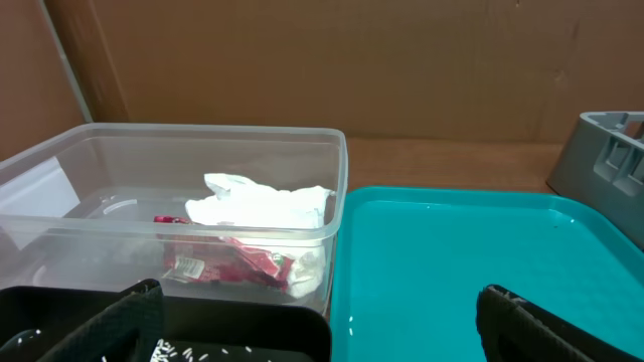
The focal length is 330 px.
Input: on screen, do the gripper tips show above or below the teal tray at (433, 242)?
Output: The gripper tips appear below the teal tray at (433, 242) in the photo.
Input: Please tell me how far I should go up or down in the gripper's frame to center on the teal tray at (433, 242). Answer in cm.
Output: The gripper should go 14.6 cm down.
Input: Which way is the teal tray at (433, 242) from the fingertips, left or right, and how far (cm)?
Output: That's 12.1 cm right.
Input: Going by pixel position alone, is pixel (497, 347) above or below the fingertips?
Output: In the shot, pixel (497, 347) is below the fingertips.
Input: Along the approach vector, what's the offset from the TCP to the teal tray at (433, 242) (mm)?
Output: 223 mm forward.
